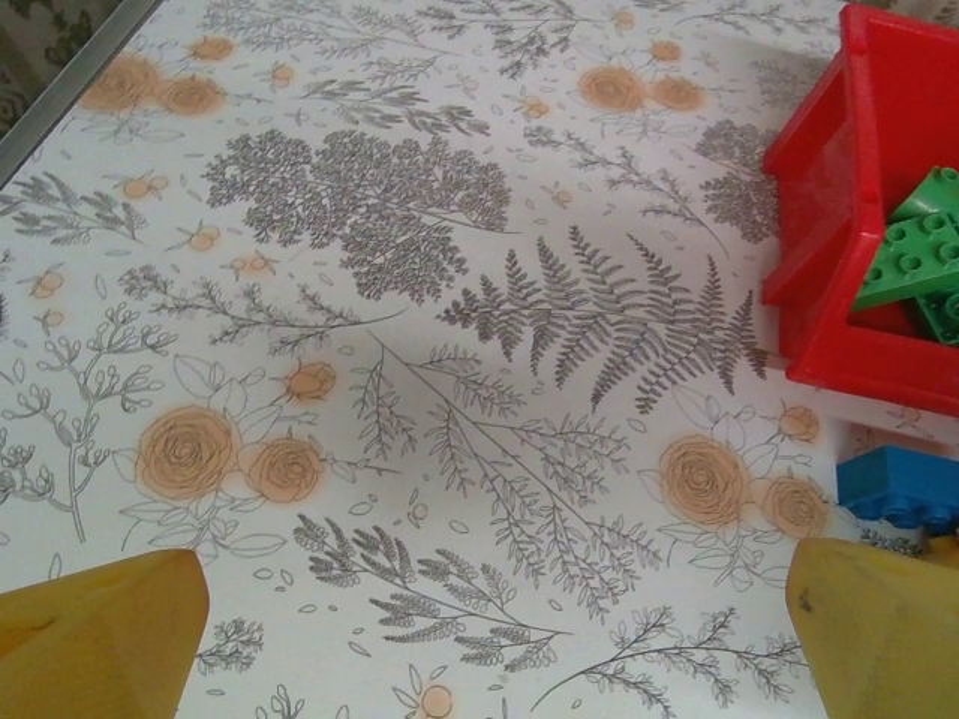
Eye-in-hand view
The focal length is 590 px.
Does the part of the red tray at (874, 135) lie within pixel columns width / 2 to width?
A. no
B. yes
B.

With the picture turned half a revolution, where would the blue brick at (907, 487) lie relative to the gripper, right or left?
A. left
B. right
A.

